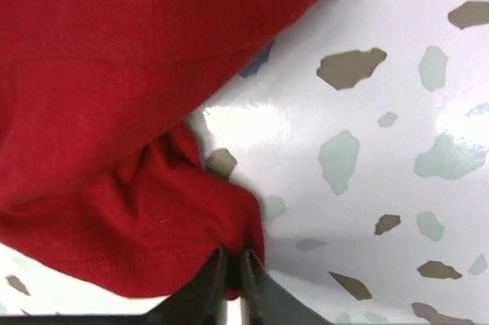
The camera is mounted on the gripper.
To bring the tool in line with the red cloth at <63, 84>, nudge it left.
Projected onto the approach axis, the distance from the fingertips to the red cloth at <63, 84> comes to 3.4 centimetres.
